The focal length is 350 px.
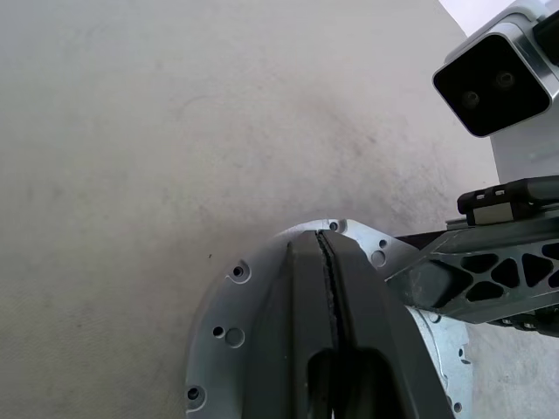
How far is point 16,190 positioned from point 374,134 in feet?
0.62

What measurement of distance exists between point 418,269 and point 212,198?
8.2cm

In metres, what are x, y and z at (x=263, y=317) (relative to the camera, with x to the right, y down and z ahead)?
(-0.003, 0.021, 0.067)

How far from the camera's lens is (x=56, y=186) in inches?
4.34

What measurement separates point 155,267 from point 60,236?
0.03 m

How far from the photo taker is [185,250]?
4.94 inches

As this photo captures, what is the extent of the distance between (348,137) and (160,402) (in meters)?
0.17

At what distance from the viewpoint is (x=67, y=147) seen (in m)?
0.12

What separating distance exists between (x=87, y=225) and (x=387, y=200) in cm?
15.8

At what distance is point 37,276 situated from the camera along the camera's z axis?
0.10 meters

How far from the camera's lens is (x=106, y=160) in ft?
0.40

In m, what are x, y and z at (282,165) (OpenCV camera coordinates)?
(0.002, -0.023, 0.170)

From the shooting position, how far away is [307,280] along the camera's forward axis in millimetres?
69

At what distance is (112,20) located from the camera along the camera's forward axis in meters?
0.15

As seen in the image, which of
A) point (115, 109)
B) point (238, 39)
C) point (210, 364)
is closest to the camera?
point (210, 364)

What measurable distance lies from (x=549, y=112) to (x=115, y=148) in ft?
0.56

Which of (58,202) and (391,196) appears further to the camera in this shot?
(391,196)

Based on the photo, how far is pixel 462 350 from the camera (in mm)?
126

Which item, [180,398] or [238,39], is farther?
[238,39]

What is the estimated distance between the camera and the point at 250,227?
0.15 m

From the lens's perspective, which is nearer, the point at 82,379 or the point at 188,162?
the point at 82,379

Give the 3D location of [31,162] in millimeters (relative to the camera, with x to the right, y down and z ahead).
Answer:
(-79, -16, 109)

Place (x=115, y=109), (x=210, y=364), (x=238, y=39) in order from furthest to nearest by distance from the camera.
(x=238, y=39), (x=115, y=109), (x=210, y=364)
